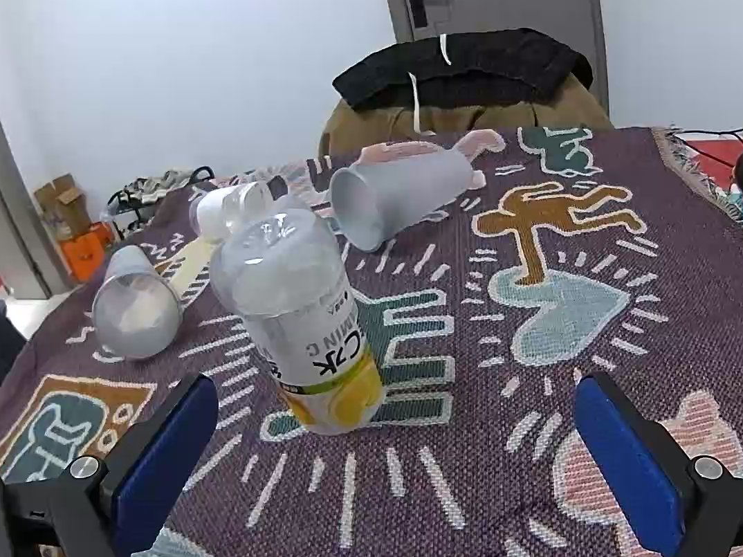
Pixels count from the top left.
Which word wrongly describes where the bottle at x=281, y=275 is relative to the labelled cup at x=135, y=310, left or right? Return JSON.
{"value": "left"}
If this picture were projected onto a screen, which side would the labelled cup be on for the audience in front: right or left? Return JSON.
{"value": "left"}
